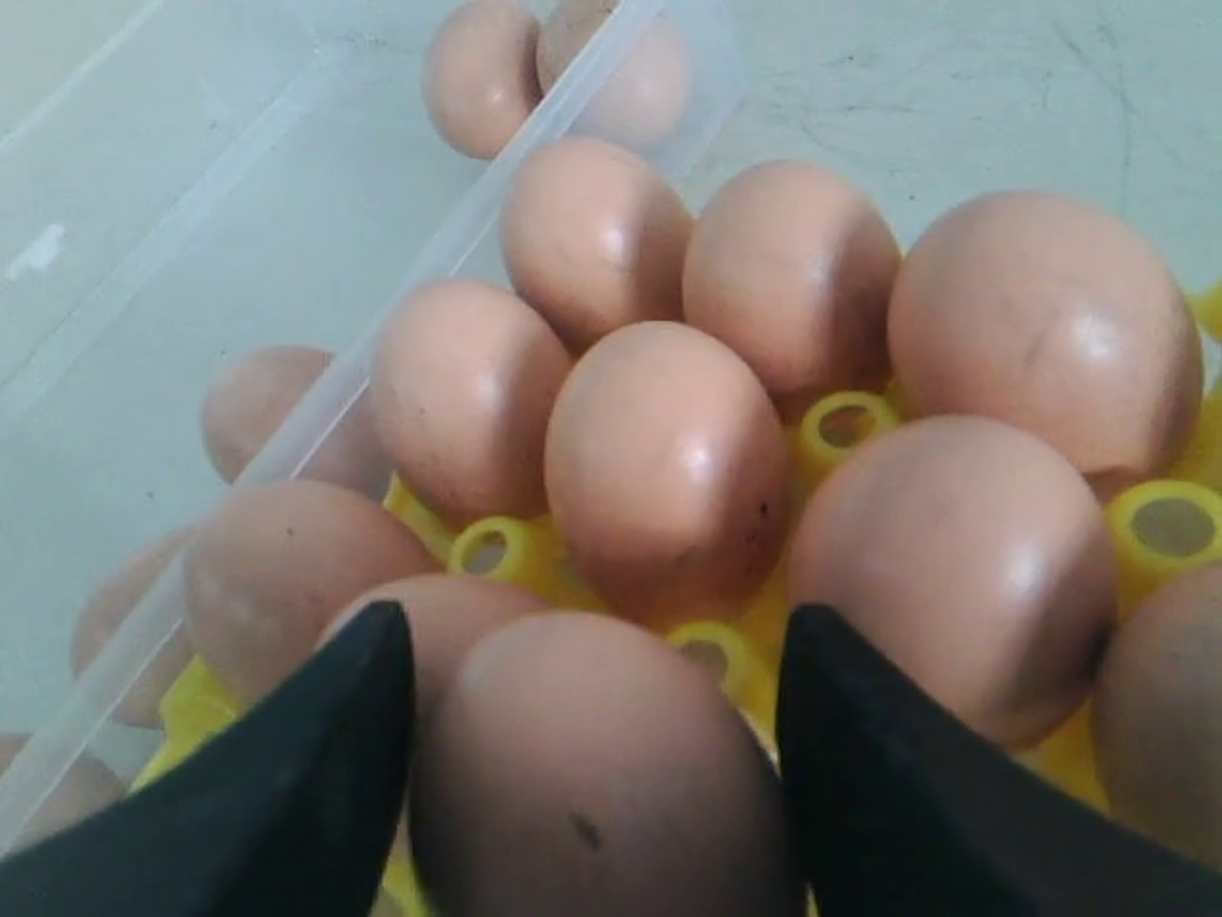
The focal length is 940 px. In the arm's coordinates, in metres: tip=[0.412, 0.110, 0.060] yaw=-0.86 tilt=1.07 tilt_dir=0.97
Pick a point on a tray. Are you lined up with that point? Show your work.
Tray: pixel (487, 551)
Going straight down, the gripper lands at: (603, 670)
Gap right in the image: about -0.032 m
Gap up in the image: about 0.035 m
Image right, in the arm's axes = (cos(yaw), sin(yaw)) = (cos(-0.86), sin(-0.86)) = (0.652, -0.758)
Image up, in the arm's axes = (-sin(yaw), cos(yaw)) = (0.758, 0.652)
Move = gap right * image right + gap up * image up = -0.032 * (0.652, -0.758) + 0.035 * (0.758, 0.652) = (0.006, 0.047) m
Target = tip + move = (0.412, 0.110) + (0.006, 0.047) = (0.418, 0.157) m
Length of the move = sqrt(0.006^2 + 0.047^2) = 0.047 m
Lined up (within 0.02 m)? 0.047 >= 0.02, so no
